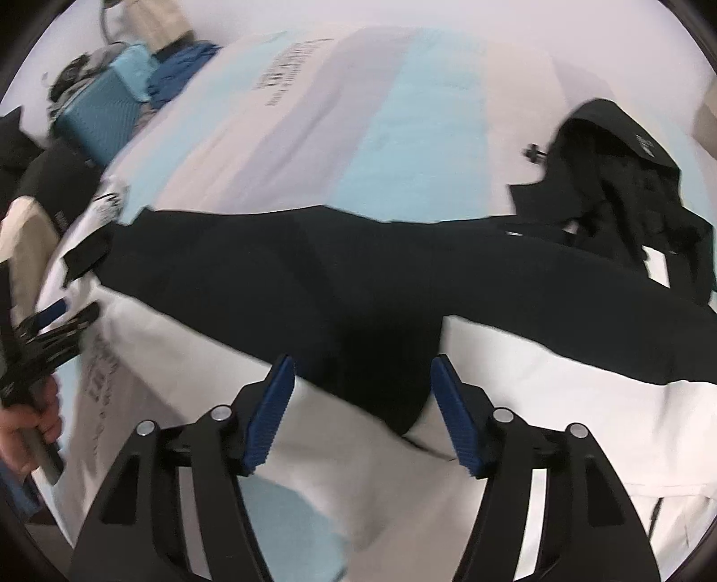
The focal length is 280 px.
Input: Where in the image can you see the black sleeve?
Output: (381, 358)
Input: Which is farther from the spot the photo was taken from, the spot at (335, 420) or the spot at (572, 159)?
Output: spot at (572, 159)
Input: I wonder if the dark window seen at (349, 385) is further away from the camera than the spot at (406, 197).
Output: no dark window in view
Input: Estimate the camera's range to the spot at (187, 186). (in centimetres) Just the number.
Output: 32.2
